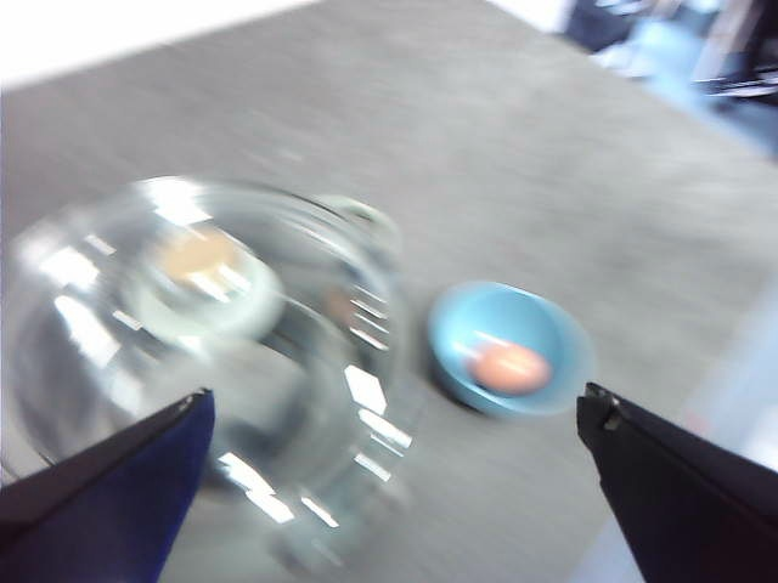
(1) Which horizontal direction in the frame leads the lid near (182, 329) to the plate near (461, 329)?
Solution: right
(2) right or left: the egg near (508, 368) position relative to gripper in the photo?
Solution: right
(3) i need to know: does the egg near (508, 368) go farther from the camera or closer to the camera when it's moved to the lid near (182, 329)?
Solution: closer
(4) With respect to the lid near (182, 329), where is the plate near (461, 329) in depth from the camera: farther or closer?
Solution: farther
